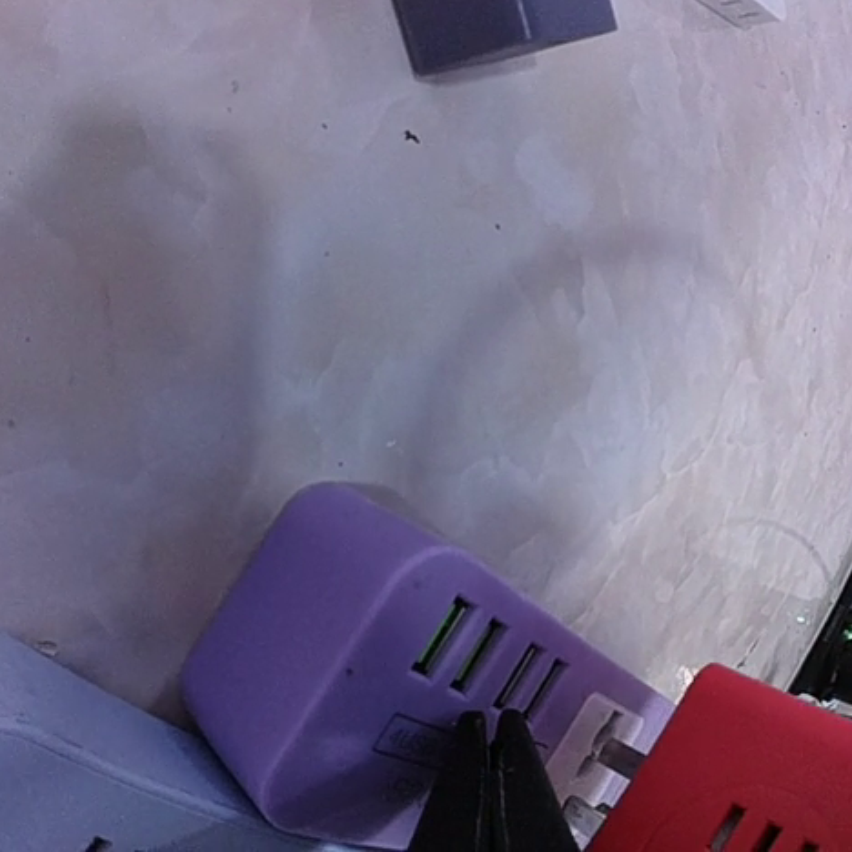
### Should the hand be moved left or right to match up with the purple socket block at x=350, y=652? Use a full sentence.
To bring the tool in line with the purple socket block at x=350, y=652, nudge it left.

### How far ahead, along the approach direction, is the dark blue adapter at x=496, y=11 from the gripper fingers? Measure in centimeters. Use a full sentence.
The remaining forward travel before the fingers are even with the dark blue adapter at x=496, y=11 is 3.9 centimeters.

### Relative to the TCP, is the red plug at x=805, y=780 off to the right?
yes

